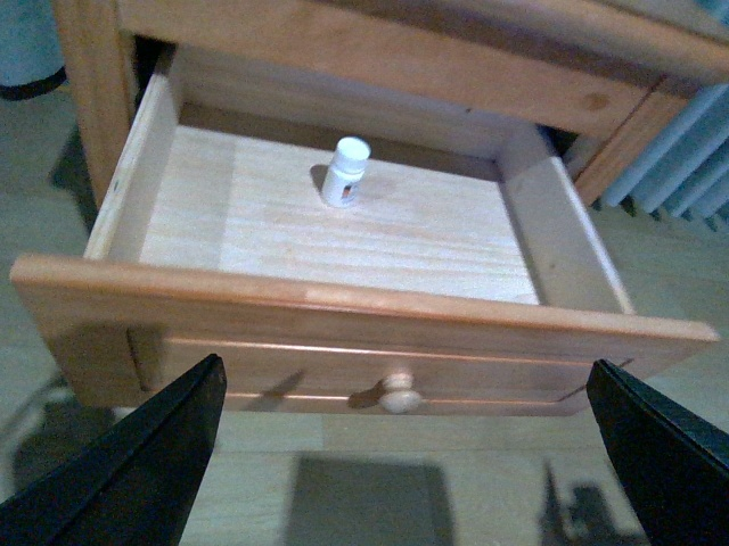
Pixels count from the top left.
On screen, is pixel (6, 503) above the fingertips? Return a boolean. False
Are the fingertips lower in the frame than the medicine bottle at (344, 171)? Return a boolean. True
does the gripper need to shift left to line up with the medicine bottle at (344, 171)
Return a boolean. True
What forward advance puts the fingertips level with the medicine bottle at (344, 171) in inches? 11.5
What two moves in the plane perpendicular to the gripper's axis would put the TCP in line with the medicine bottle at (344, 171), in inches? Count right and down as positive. (-1.0, 1.6)
